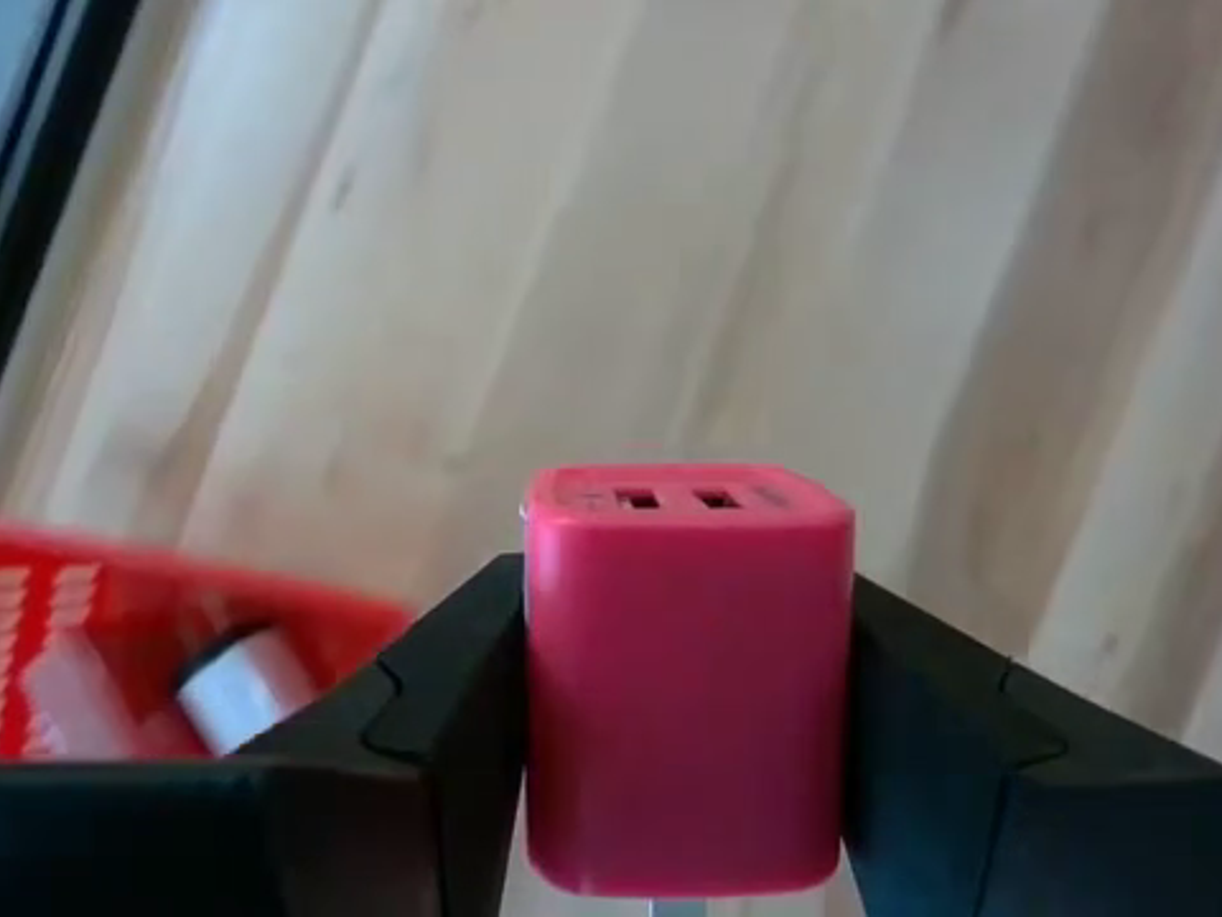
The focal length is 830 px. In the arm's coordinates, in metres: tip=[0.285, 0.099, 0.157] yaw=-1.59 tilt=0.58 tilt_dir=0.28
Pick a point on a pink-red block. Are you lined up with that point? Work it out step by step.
Pink-red block: at (688, 676)
Going straight down, the gripper lands at: (661, 608)
Gap right in the picture ≈ 0.005 m
Gap up in the picture ≈ -0.007 m
Picture right, in the arm's axes = (cos(yaw), sin(yaw)) = (cos(-1.59), sin(-1.59)) = (-0.019, -1.000)
Picture up, in the arm's axes = (-sin(yaw), cos(yaw)) = (1.000, -0.019)
Move = gap right × picture right + gap up × picture up = 0.005 × (-0.019, -1.000) + (-0.007) × (1.000, -0.019) = (-0.007, -0.005) m
Goal = tip + move = (0.285, 0.099) + (-0.007, -0.005) = (0.278, 0.094) m
Distance to move = √((-0.007)² + (-0.005)²) = 0.009 m
Lined up (within 0.02 m)? 0.009 < 0.02, so yes
